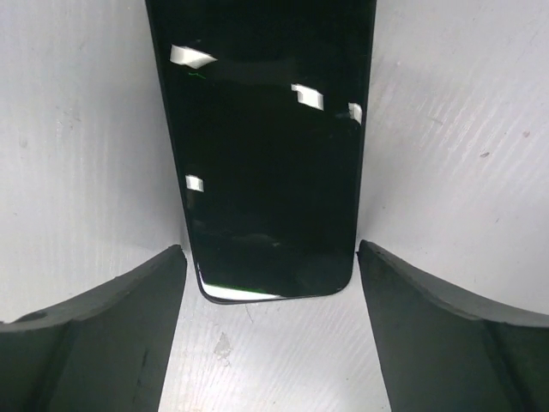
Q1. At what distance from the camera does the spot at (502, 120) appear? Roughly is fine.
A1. 13 centimeters.

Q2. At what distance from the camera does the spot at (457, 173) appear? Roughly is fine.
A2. 14 centimeters.

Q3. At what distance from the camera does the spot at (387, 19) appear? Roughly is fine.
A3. 11 centimeters.

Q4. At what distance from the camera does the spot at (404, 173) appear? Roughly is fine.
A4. 14 centimeters.

